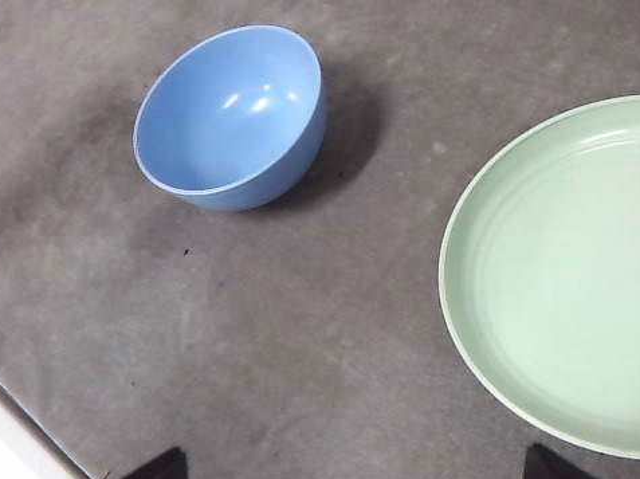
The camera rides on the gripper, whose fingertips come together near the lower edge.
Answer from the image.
Prompt: What direction, left or right, puts the gripper in line with the blue bowl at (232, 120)?
Response: Left

Prompt: From the fingertips, how far forward (along the gripper axis) is the blue bowl? [millimetres]
Response: Approx. 367 millimetres

Prompt: How far in front of the end effector tip, along its axis, is the green plate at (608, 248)? [millimetres]
Response: Approx. 220 millimetres

Prompt: From the jaws, how far left or right is the green plate? [millimetres]
Response: Right: 138 millimetres

